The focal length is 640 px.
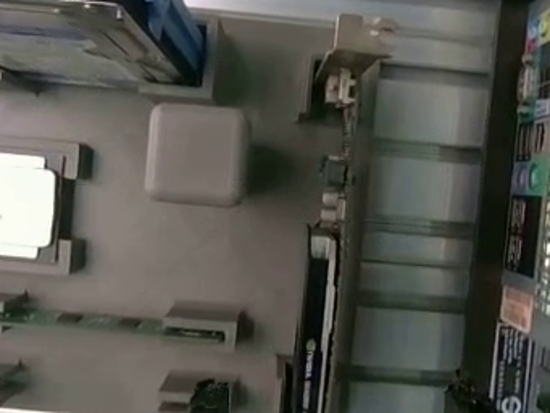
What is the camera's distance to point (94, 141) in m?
0.325

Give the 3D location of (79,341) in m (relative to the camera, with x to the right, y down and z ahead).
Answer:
(-0.098, 0.068, 0.326)

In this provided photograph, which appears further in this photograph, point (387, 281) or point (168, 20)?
point (387, 281)

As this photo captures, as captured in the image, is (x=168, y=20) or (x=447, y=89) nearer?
(x=168, y=20)

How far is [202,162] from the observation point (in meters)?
0.184

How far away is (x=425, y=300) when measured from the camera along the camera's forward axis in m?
0.331

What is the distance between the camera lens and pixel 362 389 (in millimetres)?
333

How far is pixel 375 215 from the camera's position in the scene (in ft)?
1.084

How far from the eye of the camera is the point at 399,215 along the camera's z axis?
1.083 ft

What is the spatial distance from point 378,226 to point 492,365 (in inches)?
3.57

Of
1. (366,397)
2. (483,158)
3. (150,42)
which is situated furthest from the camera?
(366,397)

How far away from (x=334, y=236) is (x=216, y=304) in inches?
3.89

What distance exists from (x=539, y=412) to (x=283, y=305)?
131 mm

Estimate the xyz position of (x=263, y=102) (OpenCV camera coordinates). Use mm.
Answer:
(-5, -53, 323)

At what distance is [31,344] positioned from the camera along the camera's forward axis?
1.073 feet

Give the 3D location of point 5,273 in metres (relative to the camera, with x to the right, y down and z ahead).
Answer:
(-0.135, 0.034, 0.325)

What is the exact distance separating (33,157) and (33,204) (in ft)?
0.075

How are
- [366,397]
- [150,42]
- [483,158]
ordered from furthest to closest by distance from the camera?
[366,397] > [483,158] > [150,42]

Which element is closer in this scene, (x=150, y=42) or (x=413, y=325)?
(x=150, y=42)

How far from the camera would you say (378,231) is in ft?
1.085

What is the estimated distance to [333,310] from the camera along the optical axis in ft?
0.823

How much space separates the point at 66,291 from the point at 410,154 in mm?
190

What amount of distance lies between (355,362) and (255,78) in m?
0.156
